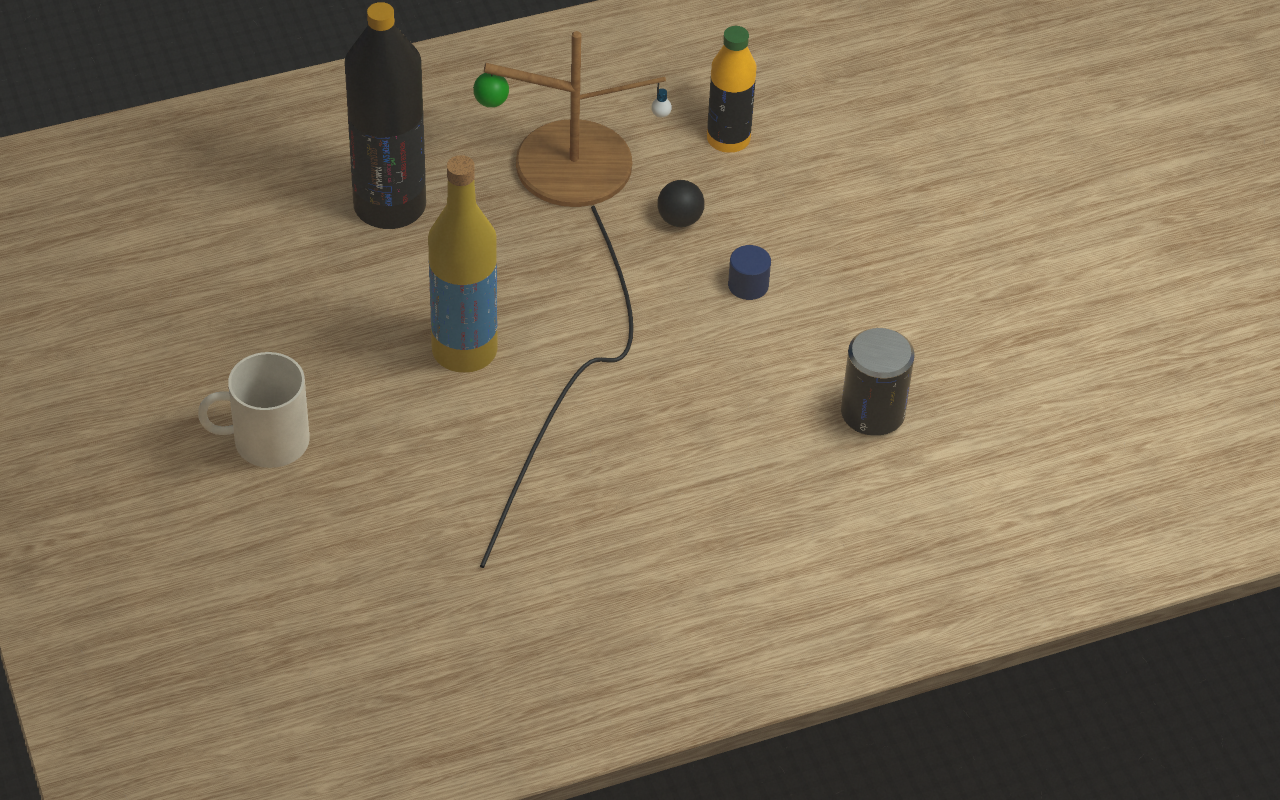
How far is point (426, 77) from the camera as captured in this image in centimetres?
376.3

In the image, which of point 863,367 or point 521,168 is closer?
point 863,367

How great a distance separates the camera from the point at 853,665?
10.522 feet

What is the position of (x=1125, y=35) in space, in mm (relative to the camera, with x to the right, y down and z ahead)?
(622, -467, 3852)

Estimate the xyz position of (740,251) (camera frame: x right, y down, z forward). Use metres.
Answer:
(0.118, -0.174, 3.526)

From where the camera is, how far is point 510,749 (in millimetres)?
3126

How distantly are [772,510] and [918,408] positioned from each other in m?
0.23

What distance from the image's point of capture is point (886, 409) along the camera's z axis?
11.063ft

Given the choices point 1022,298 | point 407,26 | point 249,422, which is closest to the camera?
point 249,422

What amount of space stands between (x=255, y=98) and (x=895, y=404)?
3.035ft

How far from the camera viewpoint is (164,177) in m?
3.64

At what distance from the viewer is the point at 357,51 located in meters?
3.42

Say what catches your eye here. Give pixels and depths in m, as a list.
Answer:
- bulb (661, 104): 3.581 m
- bottle (385, 123): 3.459 m

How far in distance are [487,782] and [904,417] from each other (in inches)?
26.48

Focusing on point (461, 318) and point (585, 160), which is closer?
point (461, 318)

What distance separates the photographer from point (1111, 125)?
3745 mm

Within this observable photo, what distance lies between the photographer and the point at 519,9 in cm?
504.9

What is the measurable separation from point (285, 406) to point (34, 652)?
37.7cm
